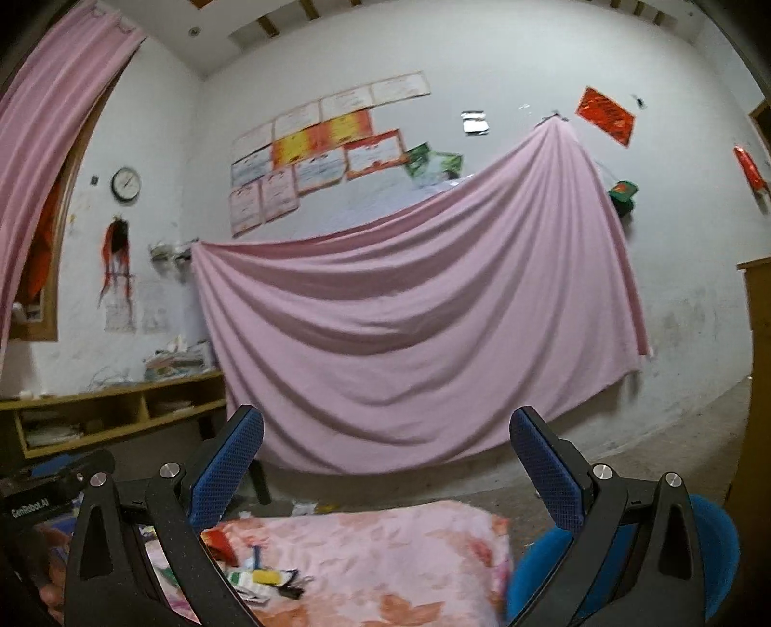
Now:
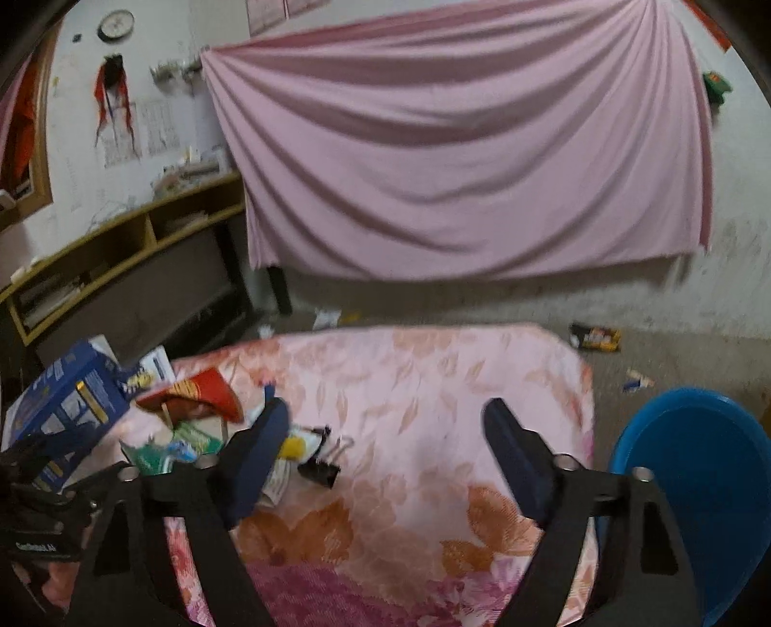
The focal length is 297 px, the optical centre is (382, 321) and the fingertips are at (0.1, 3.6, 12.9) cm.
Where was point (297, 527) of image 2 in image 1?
[275, 616]
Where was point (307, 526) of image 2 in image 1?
[281, 616]
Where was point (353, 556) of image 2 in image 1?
out of view
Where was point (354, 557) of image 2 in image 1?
out of view
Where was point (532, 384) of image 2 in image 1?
[434, 539]
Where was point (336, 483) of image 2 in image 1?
[301, 597]
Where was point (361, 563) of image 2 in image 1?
out of view
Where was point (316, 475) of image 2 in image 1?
[288, 593]
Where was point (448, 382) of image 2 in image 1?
[375, 543]
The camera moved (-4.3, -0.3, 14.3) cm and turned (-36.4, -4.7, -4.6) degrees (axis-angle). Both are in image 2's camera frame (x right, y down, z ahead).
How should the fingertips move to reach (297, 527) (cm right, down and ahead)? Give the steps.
Same point in image 1: (275, 616)
Lens distortion: too large to triangulate
Estimated depth ≈ 13.2 cm
Right of the camera ≈ -4.8 cm
Down from the camera ≈ 11.6 cm
From the fingertips = (right, down, depth) − fingertips = (-4.8, 11.6, 13.2) − (0.1, 3.6, 12.9) = (-4.9, 8.0, 0.3) cm
If I closed now, would that point be between the fingertips? no
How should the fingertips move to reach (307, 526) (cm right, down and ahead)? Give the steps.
Same point in image 1: (281, 616)
Lens distortion: too large to triangulate
Estimated depth ≈ 13.4 cm
Right of the camera ≈ -4.3 cm
Down from the camera ≈ 11.6 cm
From the fingertips = (right, down, depth) − fingertips = (-4.3, 11.6, 13.4) − (0.1, 3.6, 12.9) = (-4.4, 8.0, 0.5) cm
If I closed now, would that point be between the fingertips? no
